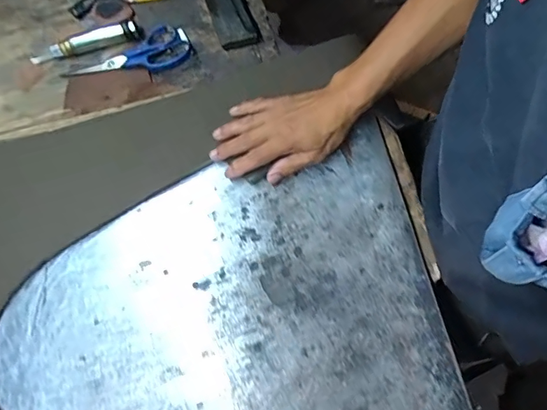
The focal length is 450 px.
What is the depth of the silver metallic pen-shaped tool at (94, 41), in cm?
62.6
